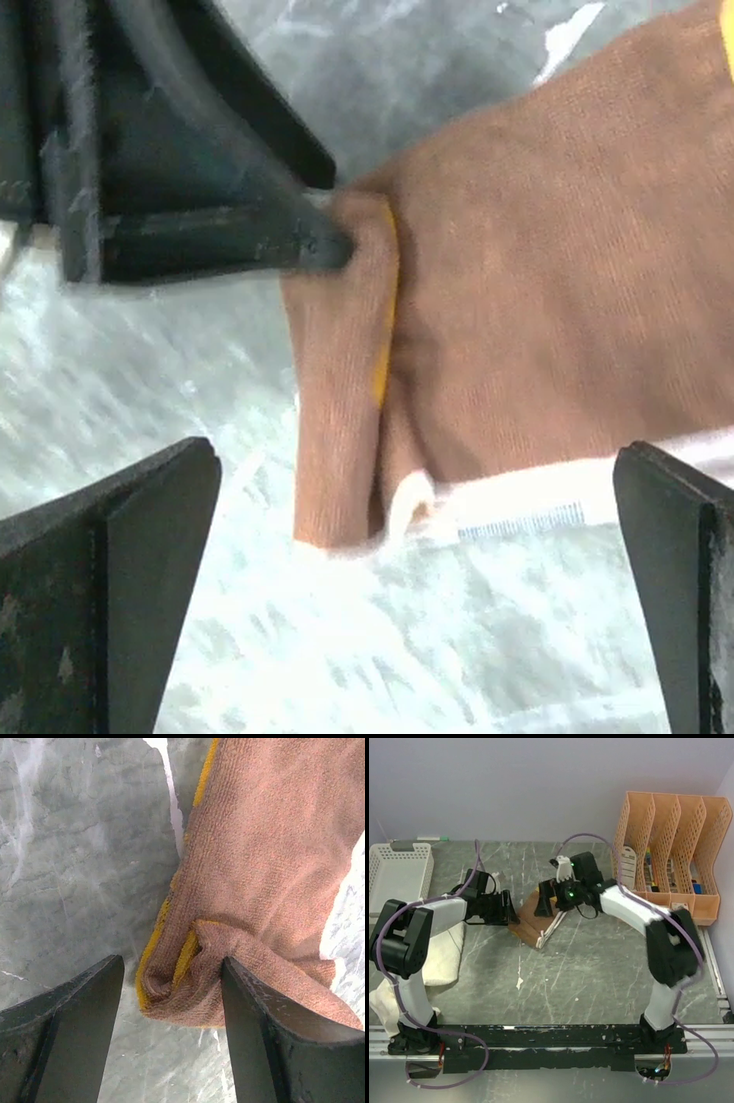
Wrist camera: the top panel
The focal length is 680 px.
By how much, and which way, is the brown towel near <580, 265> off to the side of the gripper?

0.049 m right

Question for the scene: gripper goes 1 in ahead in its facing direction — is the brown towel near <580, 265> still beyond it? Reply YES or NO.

YES

